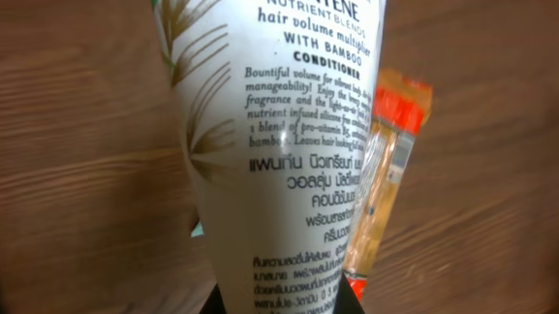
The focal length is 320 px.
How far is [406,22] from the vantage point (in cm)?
41.4

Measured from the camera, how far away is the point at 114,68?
0.339m

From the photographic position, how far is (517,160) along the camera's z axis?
0.451 metres

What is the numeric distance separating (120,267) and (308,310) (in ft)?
1.145

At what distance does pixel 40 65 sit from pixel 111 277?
0.237 m

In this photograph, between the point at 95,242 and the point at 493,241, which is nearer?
the point at 95,242

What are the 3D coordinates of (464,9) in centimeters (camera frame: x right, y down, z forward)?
(25.2, -20.1, 43.3)

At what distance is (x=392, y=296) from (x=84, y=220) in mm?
384

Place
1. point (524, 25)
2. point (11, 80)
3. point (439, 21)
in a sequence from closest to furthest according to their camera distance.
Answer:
point (11, 80) → point (439, 21) → point (524, 25)

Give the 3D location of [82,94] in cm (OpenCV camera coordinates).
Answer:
(-21.0, -6.7, 33.2)

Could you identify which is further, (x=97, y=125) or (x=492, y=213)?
(x=492, y=213)

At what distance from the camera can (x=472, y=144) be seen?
43.5 centimetres

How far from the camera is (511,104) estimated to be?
0.449m

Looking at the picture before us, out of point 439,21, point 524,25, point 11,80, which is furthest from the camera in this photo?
point 524,25

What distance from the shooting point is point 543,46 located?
461mm

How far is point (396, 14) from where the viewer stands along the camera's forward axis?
411 mm

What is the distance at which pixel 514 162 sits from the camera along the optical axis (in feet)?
1.477

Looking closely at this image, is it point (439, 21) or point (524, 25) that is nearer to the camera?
point (439, 21)

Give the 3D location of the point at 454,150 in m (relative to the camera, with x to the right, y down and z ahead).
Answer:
(0.238, -0.008, 0.429)

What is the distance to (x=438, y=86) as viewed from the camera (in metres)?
0.424

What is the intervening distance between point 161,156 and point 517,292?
20.74 inches

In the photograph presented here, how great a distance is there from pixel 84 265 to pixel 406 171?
1.304ft

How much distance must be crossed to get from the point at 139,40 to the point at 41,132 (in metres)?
0.141
